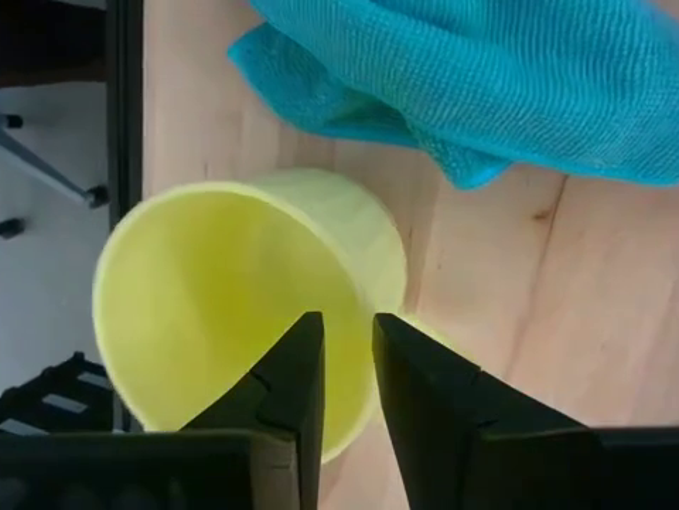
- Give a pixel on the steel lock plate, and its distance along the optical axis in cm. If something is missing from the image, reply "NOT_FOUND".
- NOT_FOUND
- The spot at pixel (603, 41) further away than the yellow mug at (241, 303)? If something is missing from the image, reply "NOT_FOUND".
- No
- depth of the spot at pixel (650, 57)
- 12.7 cm
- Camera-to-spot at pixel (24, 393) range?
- 41.7 cm
